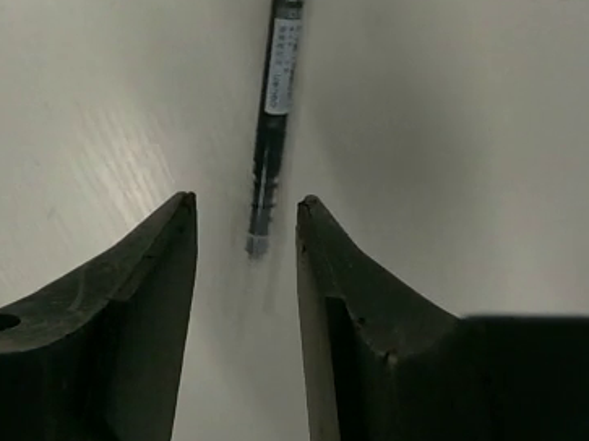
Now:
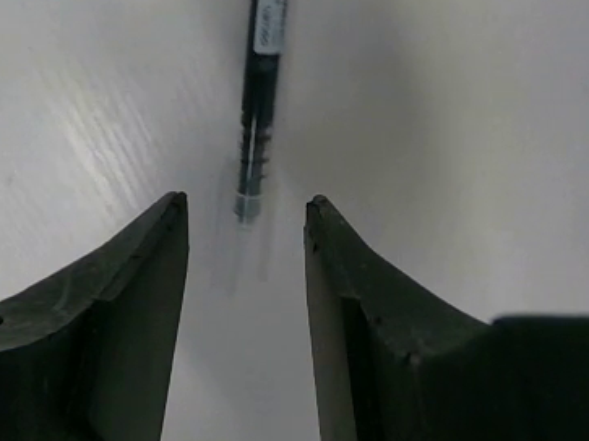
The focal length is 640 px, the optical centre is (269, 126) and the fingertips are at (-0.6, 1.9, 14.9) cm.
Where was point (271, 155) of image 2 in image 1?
[279, 200]
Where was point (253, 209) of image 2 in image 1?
[262, 248]
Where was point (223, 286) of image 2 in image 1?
[233, 315]
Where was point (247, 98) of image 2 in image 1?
[258, 151]
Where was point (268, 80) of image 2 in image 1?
[277, 136]
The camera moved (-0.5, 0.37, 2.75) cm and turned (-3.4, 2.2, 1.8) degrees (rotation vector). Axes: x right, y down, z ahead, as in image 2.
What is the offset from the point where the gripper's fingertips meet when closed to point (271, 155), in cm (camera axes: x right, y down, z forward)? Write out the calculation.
In image 1: (279, 200)
Lens distortion: small
With the camera's turn undone = (279, 200) rotated by (3.4, -2.2, -1.8) degrees = (256, 162)
Shift in x = 256 − 271 = -15 px
Pixels from centre = 256 − 269 = -13 px
Depth = (focal length × move right − pixels from centre × move ahead) / shift = (640 × (-0.5) − (-13) × 2.75) / (-15) = (-320 − (-35.75)) / (-15) = -284.25 / (-15) = 18.9 cm
Right of the camera = (x − centre x) × depth / focal length = (271 − 269) × 18.9 / 640 = 0.1 cm
Down from the camera = (y − centre y) × depth / focal length = (155 − 126) × 18.9 / 640 = 0.9 cm
Offset = (right, down, depth) − fingertips = (0.1, 0.9, 18.9) − (-0.6, 1.9, 14.9) = (0.7, -1.0, 4.0) cm
Between the fingers? no
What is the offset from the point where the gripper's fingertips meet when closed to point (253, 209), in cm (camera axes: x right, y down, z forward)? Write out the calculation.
In image 1: (262, 248)
Lens distortion: small
With the camera's turn undone = (262, 248) rotated by (3.4, -2.2, -1.8) degrees = (241, 210)
Shift in x = 241 − 253 = -12 px
Pixels from centre = 241 − 269 = -28 px
Depth = (focal length × move right − pixels from centre × move ahead) / shift = (640 × (-0.5) − (-28) × 2.75) / (-12) = (-320 − (-77)) / (-12) = -243 / (-12) = 20.2 cm
Right of the camera = (x − centre x) × depth / focal length = (253 − 269) × 20.2 / 640 = -0.5 cm
Down from the camera = (y − centre y) × depth / focal length = (209 − 126) × 20.2 / 640 = 2.6 cm
Offset = (right, down, depth) − fingertips = (-0.5, 2.6, 20.2) − (-0.6, 1.9, 14.9) = (0.1, 0.7, 5.3) cm
Between the fingers? no
